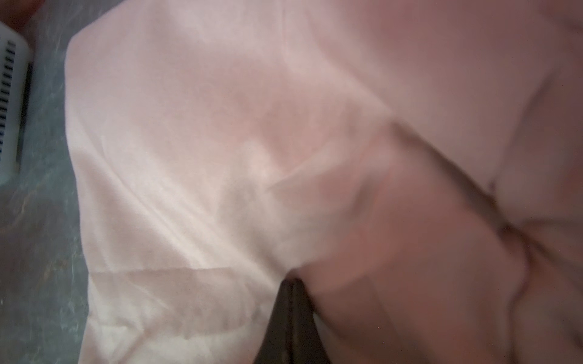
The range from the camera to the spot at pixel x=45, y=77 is 27 cm.
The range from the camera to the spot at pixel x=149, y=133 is 10 cm.
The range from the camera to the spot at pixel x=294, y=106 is 8 cm.
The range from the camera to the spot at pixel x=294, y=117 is 8 cm.
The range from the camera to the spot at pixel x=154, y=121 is 10 cm.
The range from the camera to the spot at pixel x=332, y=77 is 8 cm.
